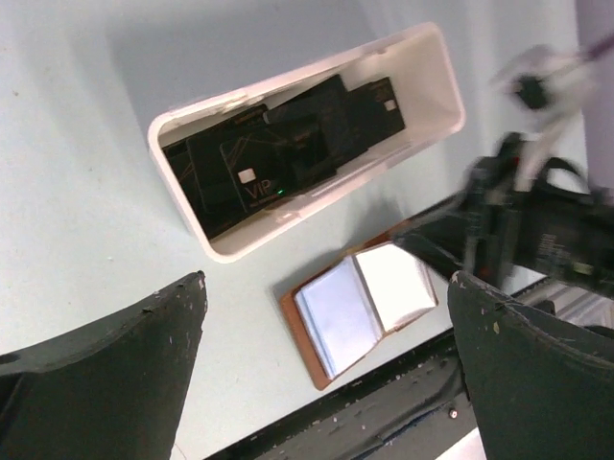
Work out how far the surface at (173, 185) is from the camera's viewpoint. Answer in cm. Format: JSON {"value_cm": 24.8}
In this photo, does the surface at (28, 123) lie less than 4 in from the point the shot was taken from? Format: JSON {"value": false}
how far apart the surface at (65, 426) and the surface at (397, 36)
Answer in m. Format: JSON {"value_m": 0.342}
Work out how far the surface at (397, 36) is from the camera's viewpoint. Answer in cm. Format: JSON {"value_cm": 33.1}
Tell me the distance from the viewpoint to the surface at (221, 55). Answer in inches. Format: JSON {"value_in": 12.7}
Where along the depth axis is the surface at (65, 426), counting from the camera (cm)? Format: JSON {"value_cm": 7.3}
